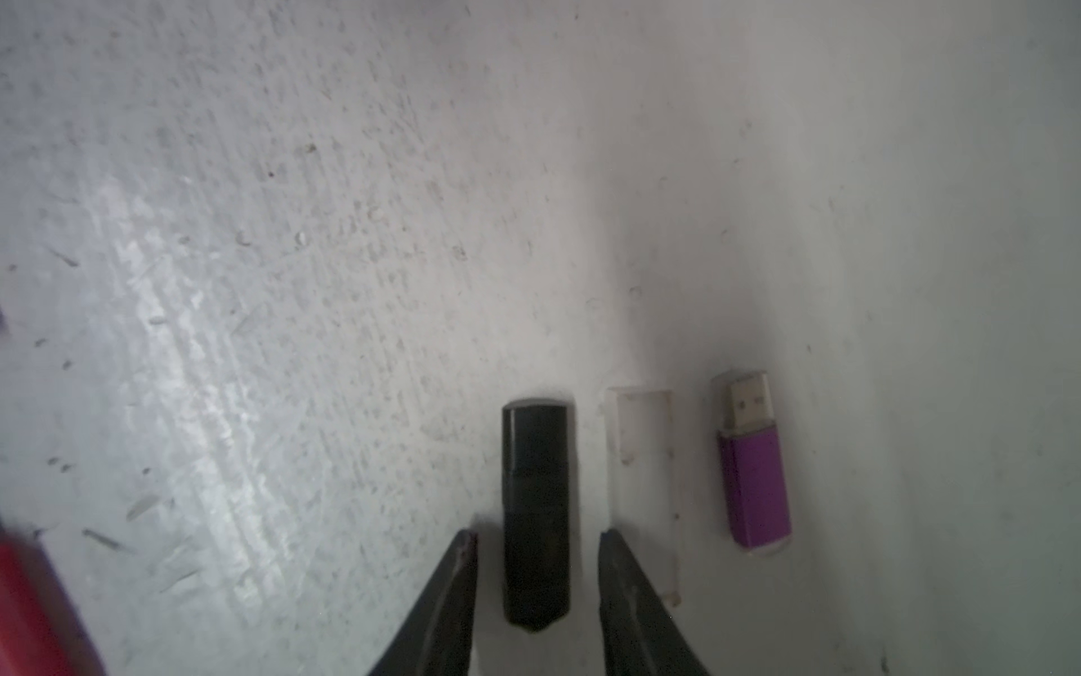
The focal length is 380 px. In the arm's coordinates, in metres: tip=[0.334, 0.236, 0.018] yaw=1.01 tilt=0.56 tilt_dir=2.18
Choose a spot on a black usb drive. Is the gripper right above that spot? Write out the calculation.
Black usb drive: at (535, 515)
Going straight down, the gripper lands at: (539, 551)
Gap right in the image ≈ -0.001 m
Gap up in the image ≈ 0.009 m
Image right, in the arm's axes = (cos(yaw), sin(yaw)) = (cos(1.01), sin(1.01)) = (0.532, 0.847)
Image up, in the arm's axes = (-sin(yaw), cos(yaw)) = (-0.847, 0.532)
Move = gap right × image right + gap up × image up = -0.001 × (0.532, 0.847) + 0.009 × (-0.847, 0.532) = (-0.008, 0.004) m
Target = tip + move = (0.334, 0.236) + (-0.008, 0.004) = (0.326, 0.240) m
Distance to move = √((-0.008)² + 0.004²) = 0.009 m
Lined up (within 0.02 m)? 0.009 < 0.02, so yes
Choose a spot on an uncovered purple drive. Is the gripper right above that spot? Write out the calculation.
Uncovered purple drive: at (754, 485)
Going straight down, the gripper lands at: (539, 551)
Gap right in the image ≈ 0.064 m
Gap up in the image ≈ 0.011 m
Image right, in the arm's axes = (cos(yaw), sin(yaw)) = (cos(1.01), sin(1.01)) = (0.532, 0.847)
Image up, in the arm's axes = (-sin(yaw), cos(yaw)) = (-0.847, 0.532)
Move = gap right × image right + gap up × image up = 0.064 × (0.532, 0.847) + 0.011 × (-0.847, 0.532) = (0.025, 0.060) m
Target = tip + move = (0.334, 0.236) + (0.025, 0.060) = (0.359, 0.296) m
Distance to move = √(0.025² + 0.060²) = 0.065 m
Lined up (within 0.02 m)? 0.065 ≥ 0.02, so no
